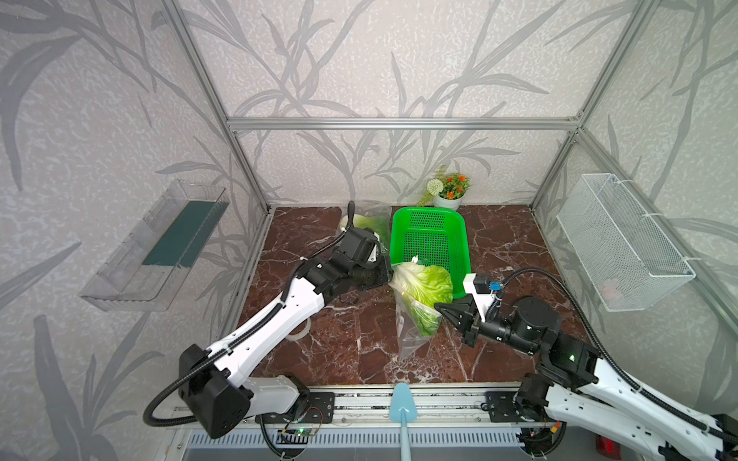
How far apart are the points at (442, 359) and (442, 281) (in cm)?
34.8
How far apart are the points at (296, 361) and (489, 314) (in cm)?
59.0
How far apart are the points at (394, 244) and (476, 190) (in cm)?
48.9
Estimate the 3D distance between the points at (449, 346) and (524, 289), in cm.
34.3
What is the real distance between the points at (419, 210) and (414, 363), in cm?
53.8
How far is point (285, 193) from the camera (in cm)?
121.7
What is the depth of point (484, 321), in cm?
55.5
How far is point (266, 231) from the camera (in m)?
1.163
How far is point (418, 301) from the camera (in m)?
0.632
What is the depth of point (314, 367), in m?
0.819
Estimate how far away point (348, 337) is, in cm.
87.4
